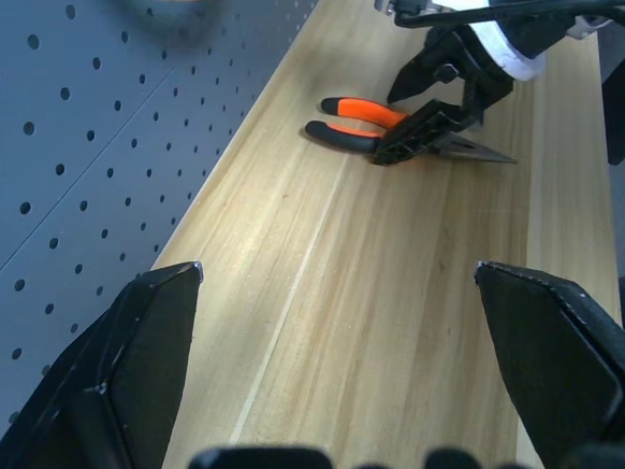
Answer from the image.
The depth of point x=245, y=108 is 0.364m.
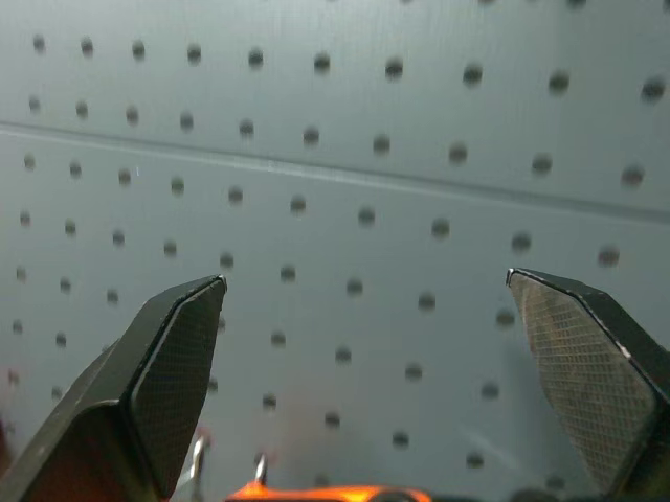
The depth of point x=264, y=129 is 0.155m.
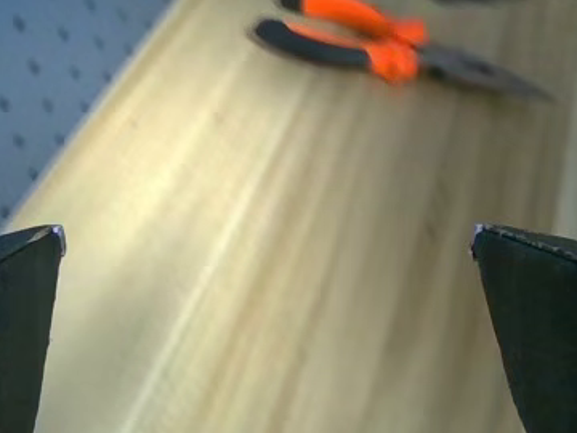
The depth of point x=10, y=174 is 0.273m.
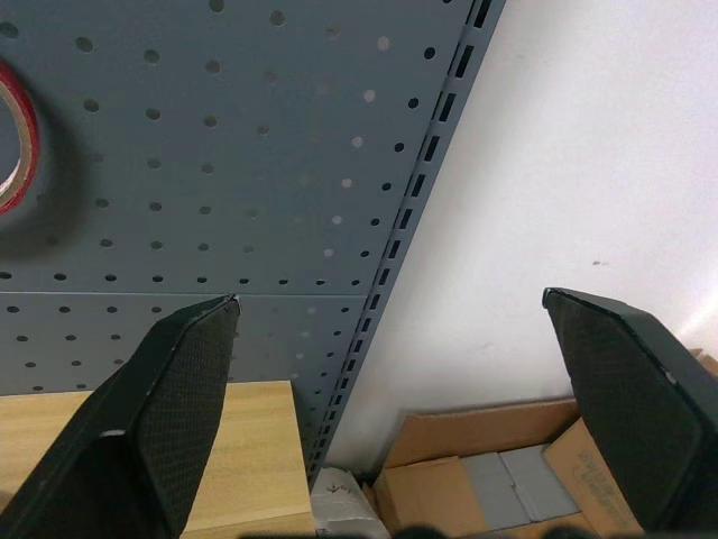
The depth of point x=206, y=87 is 0.191m.
